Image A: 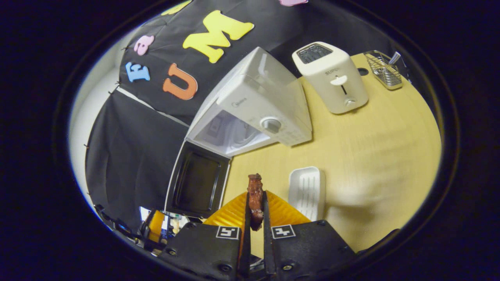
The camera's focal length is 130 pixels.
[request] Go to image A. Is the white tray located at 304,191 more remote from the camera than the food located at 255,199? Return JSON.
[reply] {"estimate": true}
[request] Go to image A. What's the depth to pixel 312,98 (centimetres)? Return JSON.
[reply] {"estimate_cm": 38.2}
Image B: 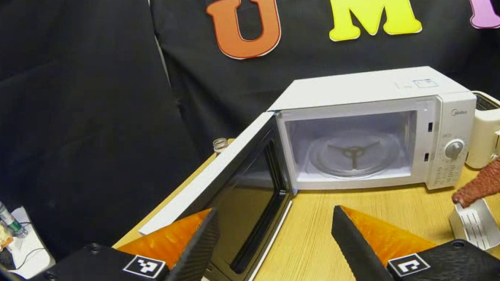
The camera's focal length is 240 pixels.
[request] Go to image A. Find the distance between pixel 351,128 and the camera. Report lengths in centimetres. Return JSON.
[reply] {"estimate_cm": 23.6}
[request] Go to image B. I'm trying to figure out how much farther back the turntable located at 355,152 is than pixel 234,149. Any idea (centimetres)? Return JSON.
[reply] {"estimate_cm": 20.1}
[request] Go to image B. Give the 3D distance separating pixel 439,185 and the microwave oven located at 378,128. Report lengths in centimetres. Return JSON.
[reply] {"estimate_cm": 27.2}
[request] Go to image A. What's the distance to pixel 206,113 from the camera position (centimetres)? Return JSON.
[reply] {"estimate_cm": 29.6}
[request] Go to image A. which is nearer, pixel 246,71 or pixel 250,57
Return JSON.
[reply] {"estimate": "pixel 246,71"}
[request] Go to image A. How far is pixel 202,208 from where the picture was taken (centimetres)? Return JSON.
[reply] {"estimate_cm": 42.2}
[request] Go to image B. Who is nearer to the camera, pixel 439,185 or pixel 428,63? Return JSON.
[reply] {"estimate": "pixel 439,185"}
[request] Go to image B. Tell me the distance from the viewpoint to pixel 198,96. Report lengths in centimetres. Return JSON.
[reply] {"estimate_cm": 96.4}
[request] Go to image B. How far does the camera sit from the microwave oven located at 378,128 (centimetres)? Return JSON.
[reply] {"estimate_cm": 58.4}
